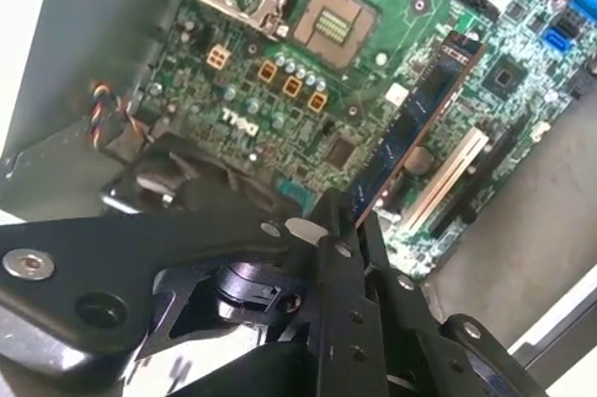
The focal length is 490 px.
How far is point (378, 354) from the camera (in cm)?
8.4
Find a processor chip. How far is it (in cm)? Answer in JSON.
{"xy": [336, 22], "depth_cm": 29.8}
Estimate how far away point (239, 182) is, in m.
0.285
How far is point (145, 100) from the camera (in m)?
0.323
